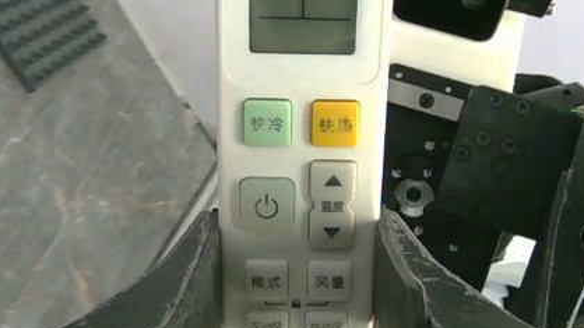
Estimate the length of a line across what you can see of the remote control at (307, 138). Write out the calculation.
Physical size ~ 3.4 cm
Endpoints: (218, 138), (383, 138)
Apparent size = 383 - 218 = 165 px
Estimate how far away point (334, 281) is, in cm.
13.4
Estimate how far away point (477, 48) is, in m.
0.235
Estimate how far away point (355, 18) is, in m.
0.119
